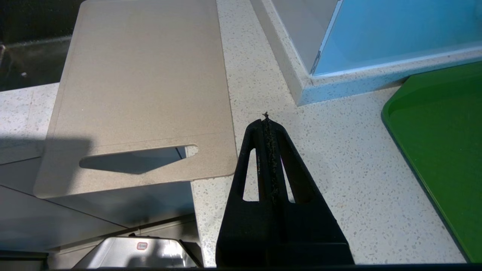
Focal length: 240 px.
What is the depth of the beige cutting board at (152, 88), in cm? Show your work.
Real size ≈ 25.9 cm
Endpoints: (56, 100), (226, 79)
Size in pixels = √((226 - 56)² + (100 - 79)²) = 171 px
Distance from the camera = focal length × real size / size in pixels = 240 × 25.9 / 171 = 36.4 cm
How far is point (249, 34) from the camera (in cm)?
43.8
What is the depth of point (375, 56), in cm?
33.2
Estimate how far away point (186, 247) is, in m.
0.890
